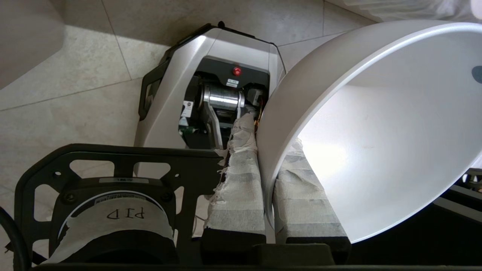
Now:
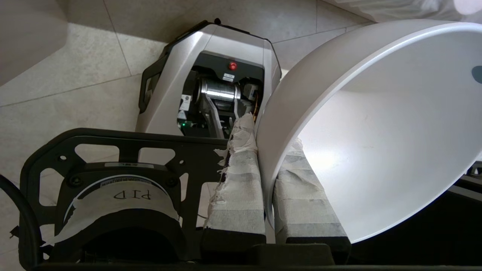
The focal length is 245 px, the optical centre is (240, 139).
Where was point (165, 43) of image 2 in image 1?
[166, 47]
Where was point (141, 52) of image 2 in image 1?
[141, 56]
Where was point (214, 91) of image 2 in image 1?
[217, 97]
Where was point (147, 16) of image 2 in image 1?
[148, 18]
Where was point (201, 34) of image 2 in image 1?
[204, 39]
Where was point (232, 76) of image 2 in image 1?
[236, 82]
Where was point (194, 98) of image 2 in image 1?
[197, 104]
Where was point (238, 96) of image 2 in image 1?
[242, 102]
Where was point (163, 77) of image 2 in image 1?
[164, 83]
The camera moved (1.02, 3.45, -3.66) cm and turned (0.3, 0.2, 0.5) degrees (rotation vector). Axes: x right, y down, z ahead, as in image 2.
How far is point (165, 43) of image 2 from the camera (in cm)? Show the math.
In image 1: (166, 47)
Lens distortion: small
Corrected for the turn = (166, 47) rotated by (-0.3, -0.2, -0.5) degrees = (164, 49)
Shift in y = 49 − 43 = 6 px, too small to triangulate
Depth ≈ 99.4 cm
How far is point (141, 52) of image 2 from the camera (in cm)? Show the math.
In image 1: (141, 56)
Lens distortion: small
Corrected for the turn = (141, 56) rotated by (-0.3, -0.2, -0.5) degrees = (139, 58)
Shift in y = 58 − 52 = 6 px, too small to triangulate
Depth ≈ 97.7 cm
